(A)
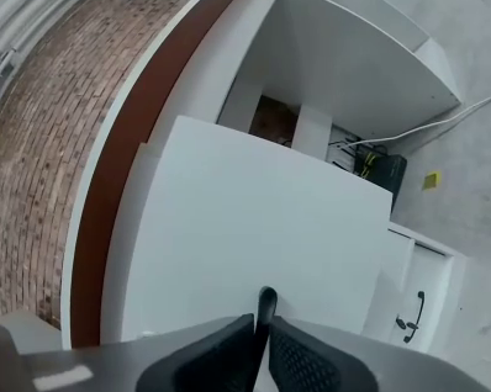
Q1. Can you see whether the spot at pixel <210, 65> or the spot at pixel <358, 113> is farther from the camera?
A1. the spot at pixel <358, 113>

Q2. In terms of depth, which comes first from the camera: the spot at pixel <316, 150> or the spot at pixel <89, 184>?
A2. the spot at pixel <89, 184>

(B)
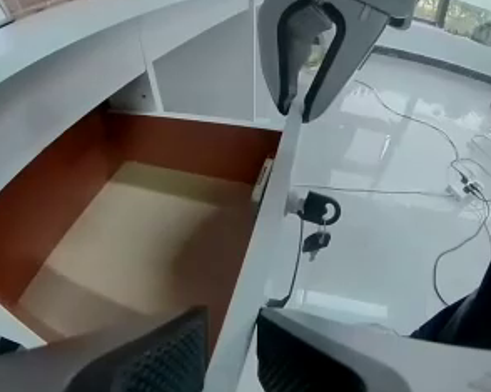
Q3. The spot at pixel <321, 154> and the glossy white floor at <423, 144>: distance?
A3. 64.4 centimetres

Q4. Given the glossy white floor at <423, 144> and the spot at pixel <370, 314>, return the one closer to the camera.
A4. the spot at pixel <370, 314>

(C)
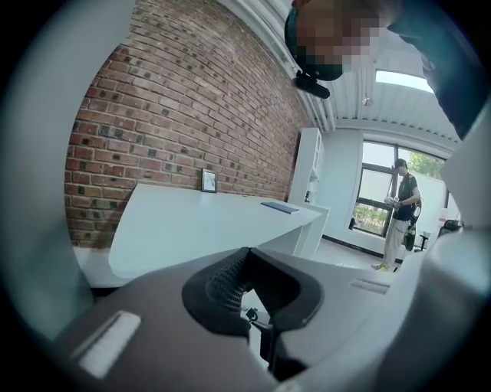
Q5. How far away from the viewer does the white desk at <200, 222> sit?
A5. 26.1 centimetres

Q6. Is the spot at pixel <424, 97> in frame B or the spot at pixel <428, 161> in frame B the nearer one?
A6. the spot at pixel <428, 161> in frame B

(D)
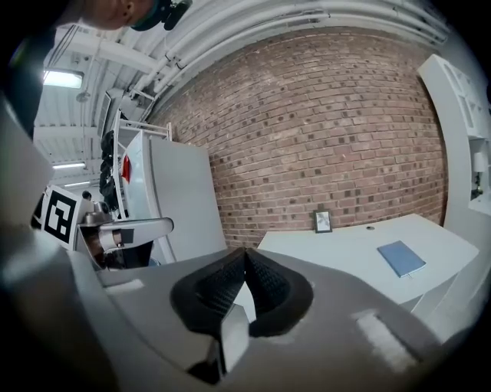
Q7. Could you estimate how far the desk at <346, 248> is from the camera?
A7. 43.0 centimetres

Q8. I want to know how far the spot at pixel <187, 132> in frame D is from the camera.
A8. 106.8 centimetres

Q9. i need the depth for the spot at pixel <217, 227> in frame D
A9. 92.9 centimetres

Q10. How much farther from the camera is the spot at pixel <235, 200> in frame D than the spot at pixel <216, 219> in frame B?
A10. 65.3 centimetres

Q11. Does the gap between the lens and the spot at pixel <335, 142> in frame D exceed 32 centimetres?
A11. yes

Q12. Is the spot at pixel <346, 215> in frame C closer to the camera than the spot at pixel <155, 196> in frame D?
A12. no

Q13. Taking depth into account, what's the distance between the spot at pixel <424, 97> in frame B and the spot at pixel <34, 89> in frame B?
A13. 225.3 centimetres

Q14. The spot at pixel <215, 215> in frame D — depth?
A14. 91.5 centimetres

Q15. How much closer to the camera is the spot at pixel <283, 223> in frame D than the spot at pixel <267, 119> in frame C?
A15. 28.0 centimetres

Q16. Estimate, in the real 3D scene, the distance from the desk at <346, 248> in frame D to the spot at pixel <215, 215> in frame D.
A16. 88.8 centimetres

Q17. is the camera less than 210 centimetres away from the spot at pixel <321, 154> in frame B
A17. yes

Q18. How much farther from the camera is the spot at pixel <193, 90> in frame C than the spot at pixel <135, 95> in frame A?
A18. 34.2 centimetres

